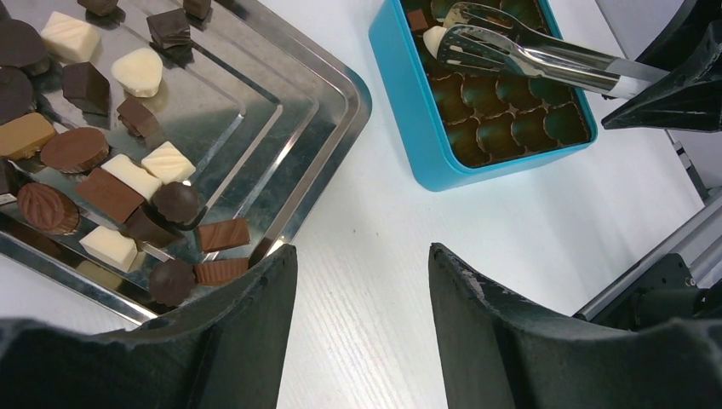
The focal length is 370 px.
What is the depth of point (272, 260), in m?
0.122
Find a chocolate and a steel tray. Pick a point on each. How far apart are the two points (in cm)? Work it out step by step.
Chocolate: pixel (73, 152), depth ≈ 23.5 cm
Steel tray: pixel (259, 106), depth ≈ 30.4 cm
Gap in the image plane ≈ 11.1 cm
Depth gap = 30.4 − 23.5 = 6.9 cm
Straight-line distance = √(gap in the image plane² + depth gap²) = √(11.1² + 6.9²) = 13.1 cm
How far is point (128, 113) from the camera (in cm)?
24.6
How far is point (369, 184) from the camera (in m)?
0.324
